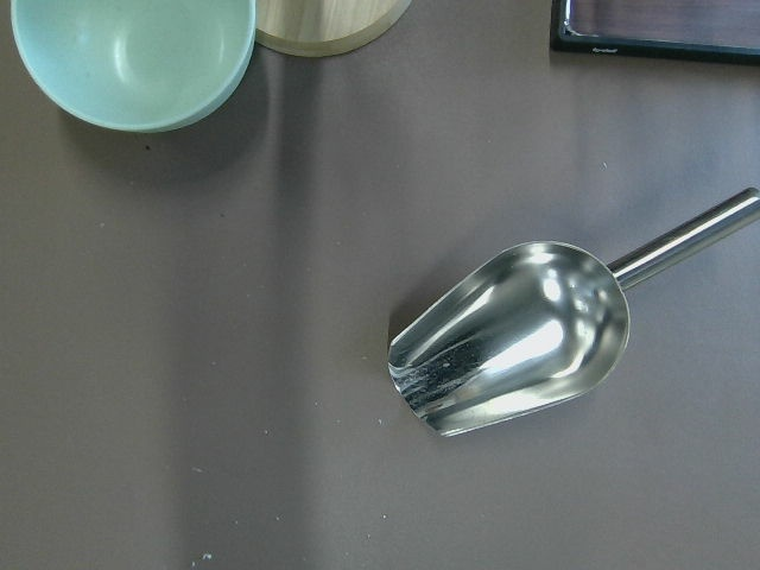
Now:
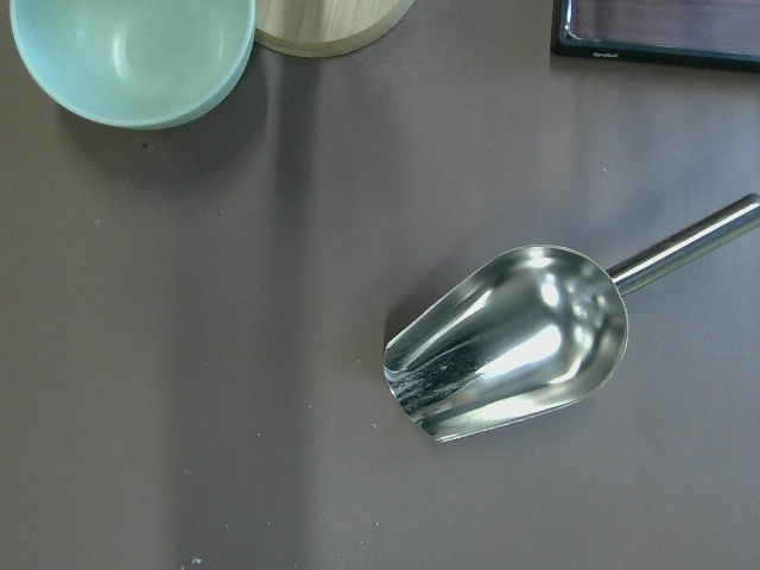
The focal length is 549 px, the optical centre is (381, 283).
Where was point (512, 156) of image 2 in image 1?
[512, 152]
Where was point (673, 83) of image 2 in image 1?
[672, 77]
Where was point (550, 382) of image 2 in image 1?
[553, 377]
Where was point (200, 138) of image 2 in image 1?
[202, 139]
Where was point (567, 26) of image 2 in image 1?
[566, 22]
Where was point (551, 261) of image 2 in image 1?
[552, 257]
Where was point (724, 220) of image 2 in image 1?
[724, 214]
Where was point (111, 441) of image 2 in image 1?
[120, 440]
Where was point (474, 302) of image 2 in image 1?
[477, 298]
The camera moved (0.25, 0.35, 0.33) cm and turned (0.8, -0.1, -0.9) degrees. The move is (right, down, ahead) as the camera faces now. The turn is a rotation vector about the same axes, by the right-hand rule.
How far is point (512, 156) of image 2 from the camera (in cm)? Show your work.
Match in image 1: (512, 152)
Lens distortion: small
Without the rotation = (512, 152) rotated by (-0.8, 0.1, 0.9) degrees = (515, 162)
Disparity in y = 162 − 156 = 6 px, too small to triangulate
Depth ≈ 35.9 cm
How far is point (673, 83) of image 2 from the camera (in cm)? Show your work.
Match in image 1: (672, 77)
Lens distortion: small
Without the rotation = (672, 77) rotated by (-0.8, 0.1, 0.9) degrees = (675, 90)
Disparity in y = 90 − 83 = 7 px, too small to triangulate
Depth ≈ 36.1 cm
